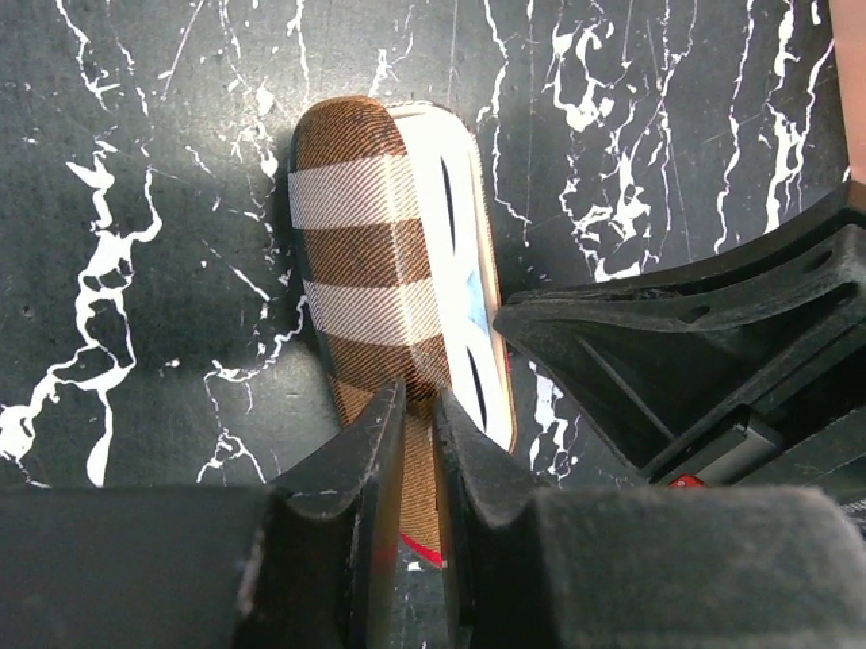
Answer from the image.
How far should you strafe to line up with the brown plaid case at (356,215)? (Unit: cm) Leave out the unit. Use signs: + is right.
-1.8

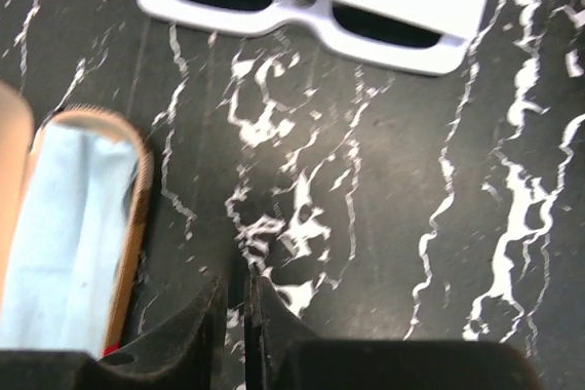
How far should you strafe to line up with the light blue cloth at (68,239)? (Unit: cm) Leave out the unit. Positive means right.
-8.3

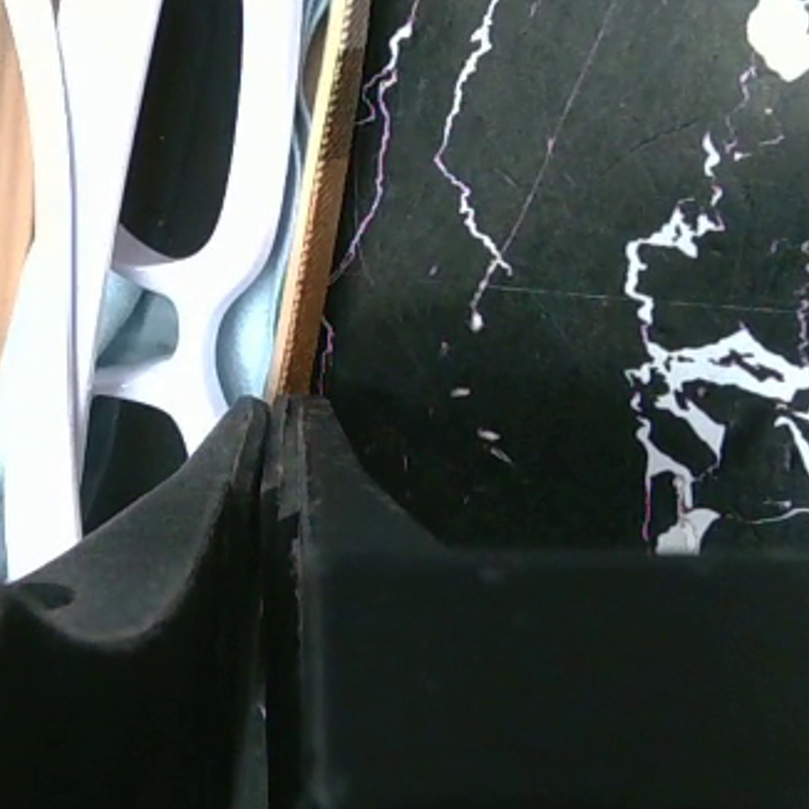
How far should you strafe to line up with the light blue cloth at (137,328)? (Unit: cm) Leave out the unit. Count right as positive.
-2.3

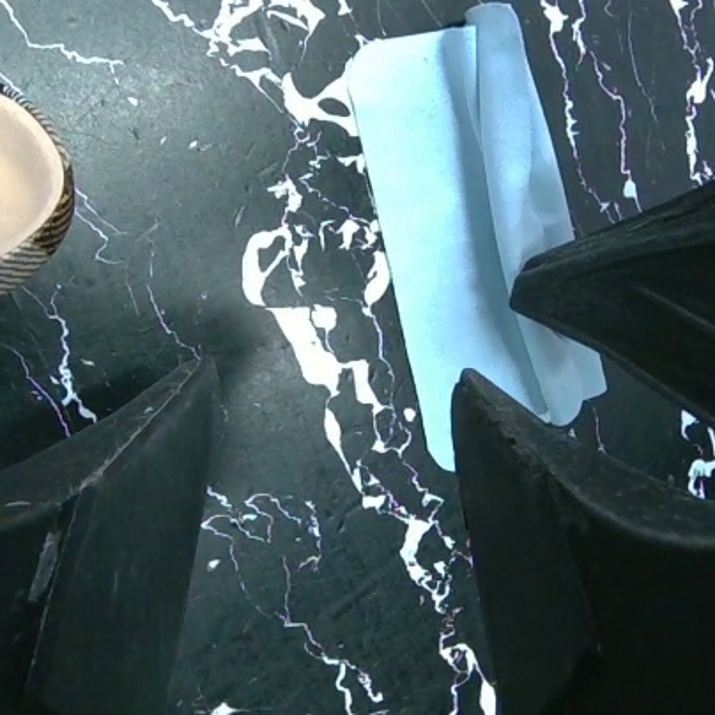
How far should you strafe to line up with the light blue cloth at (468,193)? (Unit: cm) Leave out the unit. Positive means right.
4.2

